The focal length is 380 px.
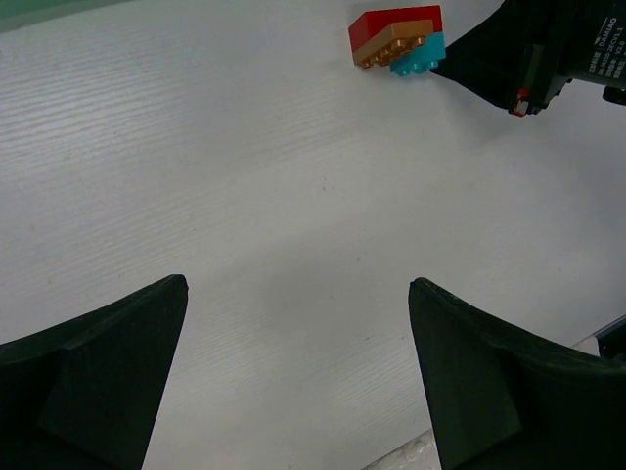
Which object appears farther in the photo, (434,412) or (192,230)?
(192,230)

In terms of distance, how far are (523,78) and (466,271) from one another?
7.11 inches

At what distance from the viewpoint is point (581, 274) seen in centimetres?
41.0

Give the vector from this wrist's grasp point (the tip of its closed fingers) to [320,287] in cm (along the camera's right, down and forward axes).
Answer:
(1.5, 2.2, 17.1)

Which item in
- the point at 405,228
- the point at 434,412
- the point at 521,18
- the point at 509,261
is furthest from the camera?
the point at 509,261

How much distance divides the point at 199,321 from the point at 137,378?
0.192 metres

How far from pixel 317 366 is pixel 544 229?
0.877 feet

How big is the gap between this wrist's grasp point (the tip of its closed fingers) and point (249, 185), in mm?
159

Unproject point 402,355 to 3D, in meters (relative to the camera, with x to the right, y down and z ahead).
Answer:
(0.087, 0.107, 0.355)

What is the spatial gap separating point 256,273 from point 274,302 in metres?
0.028

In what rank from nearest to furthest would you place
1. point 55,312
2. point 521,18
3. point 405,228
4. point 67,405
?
1. point 67,405
2. point 521,18
3. point 55,312
4. point 405,228

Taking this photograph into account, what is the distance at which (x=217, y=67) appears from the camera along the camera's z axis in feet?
0.897

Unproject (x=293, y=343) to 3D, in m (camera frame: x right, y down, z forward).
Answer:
(-0.013, 0.085, 0.320)

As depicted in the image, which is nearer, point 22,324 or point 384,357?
point 22,324

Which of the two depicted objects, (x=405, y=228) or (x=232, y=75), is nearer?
(x=232, y=75)

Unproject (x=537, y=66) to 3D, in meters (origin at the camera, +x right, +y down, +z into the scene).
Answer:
(0.140, -0.107, 0.232)

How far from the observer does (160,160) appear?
271 mm

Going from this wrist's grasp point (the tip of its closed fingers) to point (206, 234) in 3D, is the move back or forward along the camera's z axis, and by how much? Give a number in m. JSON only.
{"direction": "forward", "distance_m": 0.138}

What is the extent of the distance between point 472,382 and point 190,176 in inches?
9.45

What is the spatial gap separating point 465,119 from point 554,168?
0.388 feet

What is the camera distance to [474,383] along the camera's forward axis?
3.52 inches

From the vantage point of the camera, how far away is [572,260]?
40.3 cm

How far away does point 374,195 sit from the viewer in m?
0.324

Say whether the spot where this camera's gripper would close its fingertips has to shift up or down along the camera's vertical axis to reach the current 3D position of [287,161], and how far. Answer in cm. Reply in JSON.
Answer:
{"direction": "up", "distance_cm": 7.9}

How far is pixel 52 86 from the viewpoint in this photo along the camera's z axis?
0.805 ft

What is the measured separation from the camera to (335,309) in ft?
1.074

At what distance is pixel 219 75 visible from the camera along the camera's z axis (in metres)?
0.275
